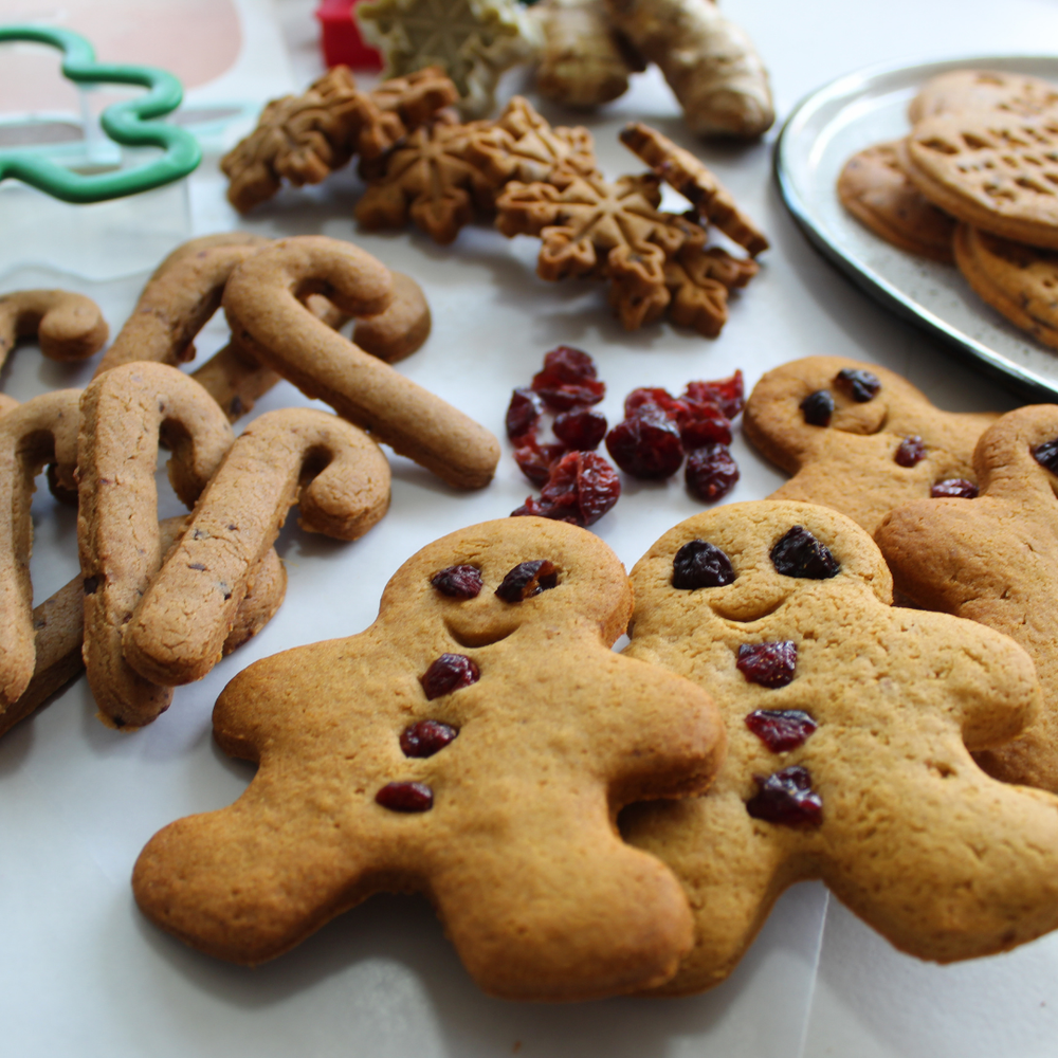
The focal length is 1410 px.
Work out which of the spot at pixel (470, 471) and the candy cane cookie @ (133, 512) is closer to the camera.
The candy cane cookie @ (133, 512).
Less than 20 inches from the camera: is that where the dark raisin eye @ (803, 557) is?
Yes.
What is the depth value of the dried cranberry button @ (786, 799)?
8.4 inches.
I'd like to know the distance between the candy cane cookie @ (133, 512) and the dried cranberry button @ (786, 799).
4.8 inches.
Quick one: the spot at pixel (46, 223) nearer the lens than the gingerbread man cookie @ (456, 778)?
No.
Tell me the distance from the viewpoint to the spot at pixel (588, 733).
8.5 inches.
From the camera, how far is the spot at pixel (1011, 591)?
9.7 inches.
